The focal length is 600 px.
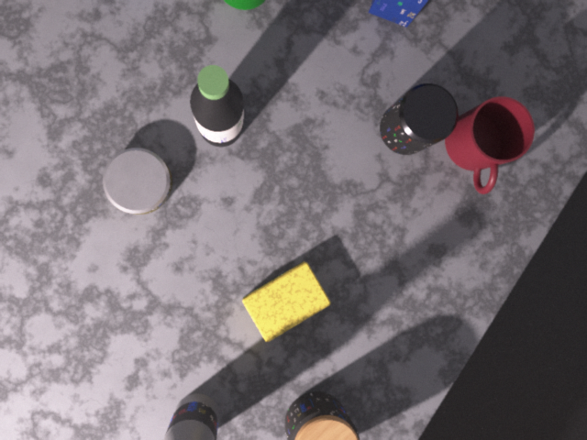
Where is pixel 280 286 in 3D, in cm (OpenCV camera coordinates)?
(-1.7, 8.6, 77.5)

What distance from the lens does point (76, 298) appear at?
0.79m

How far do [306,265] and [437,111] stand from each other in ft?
0.83

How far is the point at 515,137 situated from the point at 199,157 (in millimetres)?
424

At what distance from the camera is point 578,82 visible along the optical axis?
2.809 feet

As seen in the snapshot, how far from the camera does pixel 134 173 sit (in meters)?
0.76

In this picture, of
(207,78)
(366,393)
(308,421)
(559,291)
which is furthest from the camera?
(559,291)

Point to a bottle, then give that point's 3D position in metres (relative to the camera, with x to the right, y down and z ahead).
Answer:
[217,106], at (-0.079, -0.119, 0.626)

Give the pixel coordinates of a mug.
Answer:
(494, 137)

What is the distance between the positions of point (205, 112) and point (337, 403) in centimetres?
40.6

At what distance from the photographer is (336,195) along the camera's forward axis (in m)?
0.82

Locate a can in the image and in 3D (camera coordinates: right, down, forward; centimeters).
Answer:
(419,119), at (15.2, -12.1, 72.1)

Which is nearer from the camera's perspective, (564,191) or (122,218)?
(122,218)

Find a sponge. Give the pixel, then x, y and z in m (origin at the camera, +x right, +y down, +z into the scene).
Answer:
(286, 301), at (-0.009, 0.106, 0.775)

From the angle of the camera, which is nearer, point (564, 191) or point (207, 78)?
point (207, 78)

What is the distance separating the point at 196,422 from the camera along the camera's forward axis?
0.68m

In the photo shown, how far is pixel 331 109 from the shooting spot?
82.3 centimetres

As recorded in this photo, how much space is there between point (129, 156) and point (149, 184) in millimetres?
44

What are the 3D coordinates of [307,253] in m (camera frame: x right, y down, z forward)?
(0.019, 0.046, 0.814)

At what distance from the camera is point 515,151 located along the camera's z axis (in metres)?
0.78

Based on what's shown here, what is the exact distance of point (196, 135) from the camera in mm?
806
